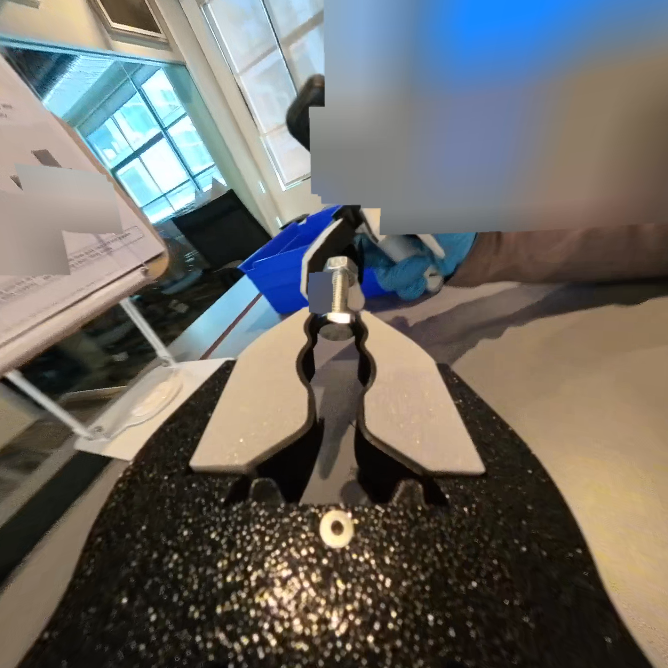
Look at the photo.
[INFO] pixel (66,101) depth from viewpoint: 3479 mm
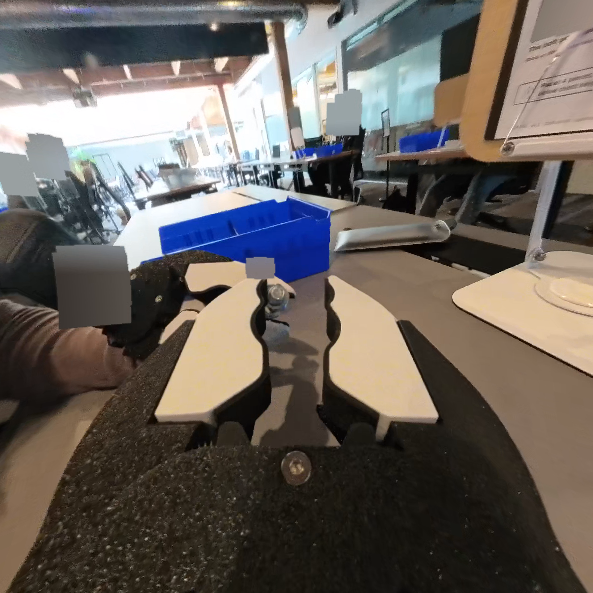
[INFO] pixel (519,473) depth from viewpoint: 51 mm
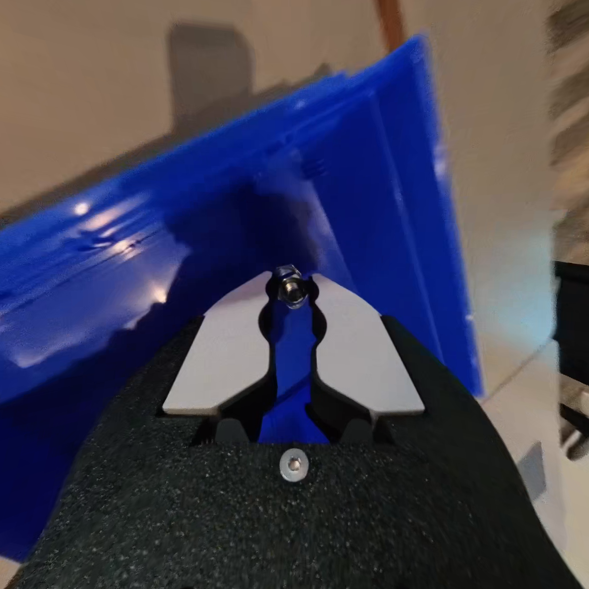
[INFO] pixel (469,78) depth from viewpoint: 217 mm
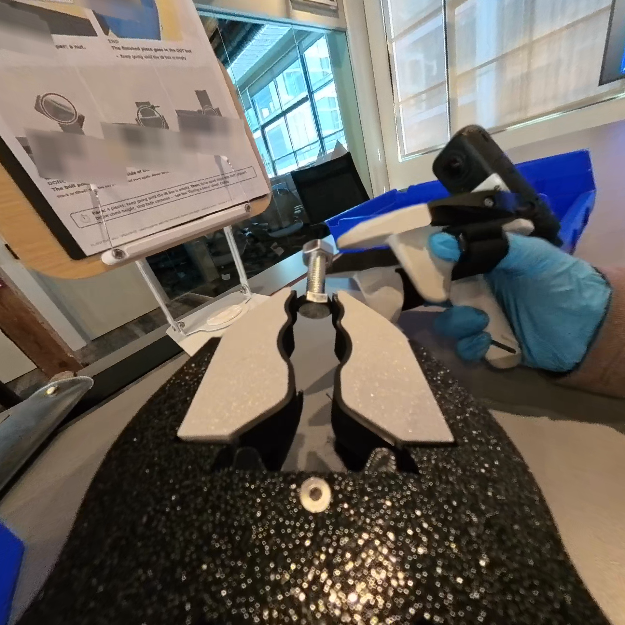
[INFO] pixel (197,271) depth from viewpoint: 3861 mm
